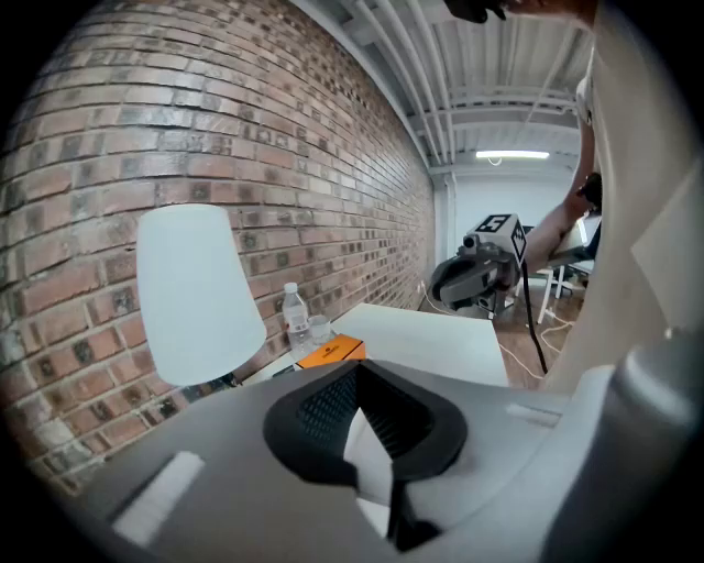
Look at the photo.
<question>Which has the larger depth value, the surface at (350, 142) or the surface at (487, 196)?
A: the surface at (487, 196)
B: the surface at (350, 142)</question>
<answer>A</answer>
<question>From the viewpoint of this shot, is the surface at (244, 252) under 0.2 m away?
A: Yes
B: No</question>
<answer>B</answer>
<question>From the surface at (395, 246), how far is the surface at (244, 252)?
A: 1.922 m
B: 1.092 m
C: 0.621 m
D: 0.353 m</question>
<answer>B</answer>
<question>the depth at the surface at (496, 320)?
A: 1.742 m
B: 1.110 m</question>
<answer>A</answer>
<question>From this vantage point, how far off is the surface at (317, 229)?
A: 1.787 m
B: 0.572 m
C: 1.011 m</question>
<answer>B</answer>
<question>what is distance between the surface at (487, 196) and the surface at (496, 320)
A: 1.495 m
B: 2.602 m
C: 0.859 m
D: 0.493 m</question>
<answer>B</answer>
